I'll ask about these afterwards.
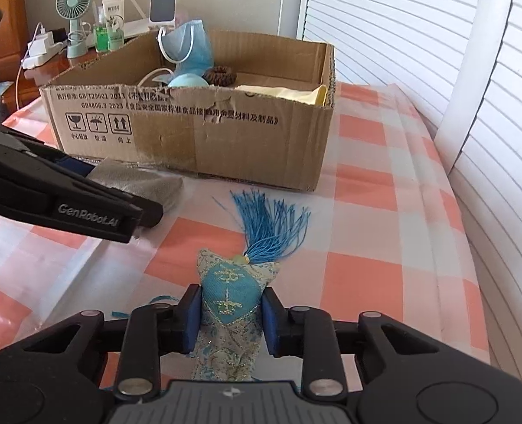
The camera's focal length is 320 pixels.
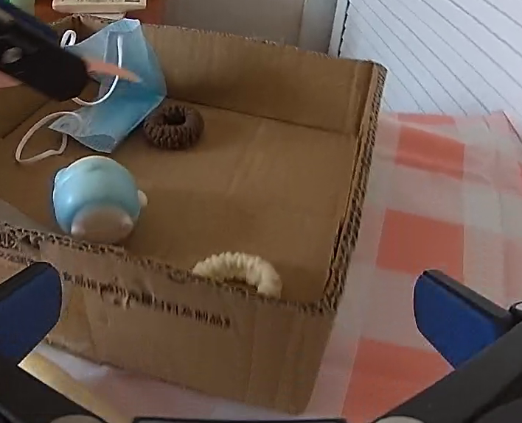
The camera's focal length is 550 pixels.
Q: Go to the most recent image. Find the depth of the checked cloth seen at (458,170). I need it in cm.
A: Seen from the camera, the checked cloth seen at (458,170) lies at a depth of 39.9 cm.
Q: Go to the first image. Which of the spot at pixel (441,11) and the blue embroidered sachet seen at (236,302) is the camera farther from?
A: Between the spot at pixel (441,11) and the blue embroidered sachet seen at (236,302), the object deeper in the scene is the spot at pixel (441,11).
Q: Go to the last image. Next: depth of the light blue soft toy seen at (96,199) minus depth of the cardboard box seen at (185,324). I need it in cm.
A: Measured from the camera, the light blue soft toy seen at (96,199) sits behind the cardboard box seen at (185,324) by 5.3 cm.
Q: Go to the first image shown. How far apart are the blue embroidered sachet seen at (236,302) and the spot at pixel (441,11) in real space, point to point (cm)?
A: A straight line from the blue embroidered sachet seen at (236,302) to the spot at pixel (441,11) would be 48.9 cm long.
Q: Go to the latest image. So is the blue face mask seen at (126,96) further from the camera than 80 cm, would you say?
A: No.
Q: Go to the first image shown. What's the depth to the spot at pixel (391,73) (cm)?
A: From where the picture was taken, the spot at pixel (391,73) is about 51.8 cm away.
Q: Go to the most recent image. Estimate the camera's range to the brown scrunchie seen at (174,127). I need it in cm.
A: The z-distance from the camera to the brown scrunchie seen at (174,127) is 36.1 cm.
